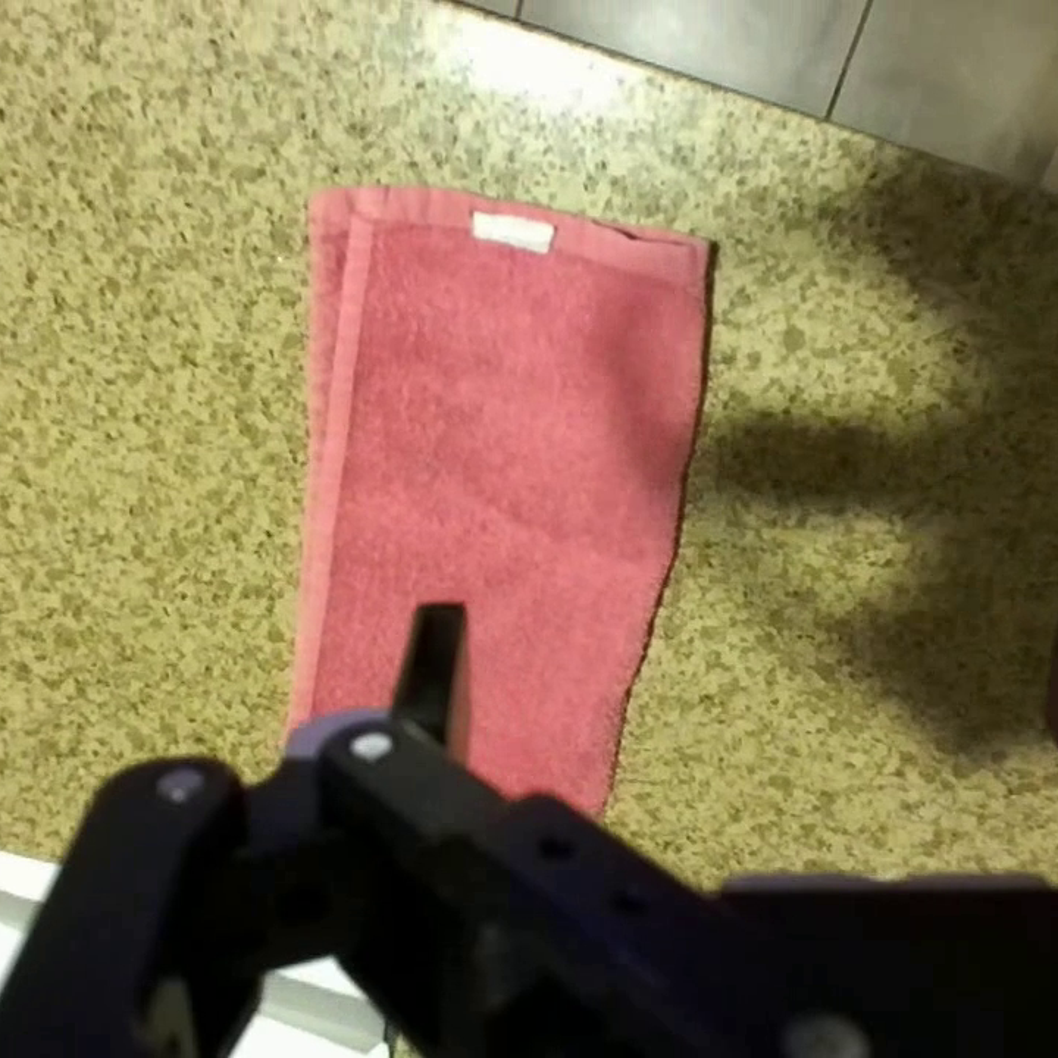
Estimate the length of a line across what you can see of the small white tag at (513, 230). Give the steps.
Actual size ≈ 3.0 cm
Opposite edges: (472, 221), (552, 240)
Size in pixels = √((552 - 472)² + (240 - 221)²) = 82 px
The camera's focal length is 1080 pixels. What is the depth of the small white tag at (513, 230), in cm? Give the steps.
Distance = focal length · actual size / size in pixels = 1080 · 3.0 / 82 = 39.5 cm
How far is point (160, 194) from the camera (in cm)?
40.5
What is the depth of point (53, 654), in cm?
49.4
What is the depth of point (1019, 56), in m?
1.08
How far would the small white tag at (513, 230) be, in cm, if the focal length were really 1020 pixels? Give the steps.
Distance = focal length · actual size / size in pixels = 1020 · 3.0 / 82 = 37.3 cm
